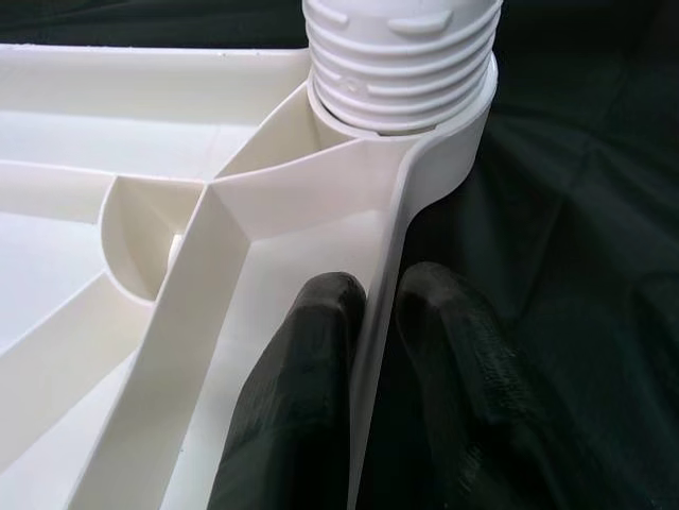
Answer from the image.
The spot at <400, 313> — depth in centimetres? Answer in a sentence. It's 9.2 cm away.
Which one's nearer, the spot at <568, 236> or the spot at <462, 24>? Answer in a sentence. The spot at <462, 24> is nearer.
Tell which is farther away: the spot at <490, 85> or the spot at <578, 167>. Answer in a sentence. That's the spot at <578, 167>.
In this picture, how far from the camera is the spot at <588, 330> in centimetres? Answer in a sentence. It's 12.5 cm away.
Roughly how far is the spot at <588, 330> from the spot at <400, 313> in the actual scene in centimetres? Answer in a sentence. The distance is about 6.9 cm.
What is the depth value of the spot at <581, 324> in centimetres? Answer in a sentence. The spot at <581, 324> sits about 12.7 cm away.
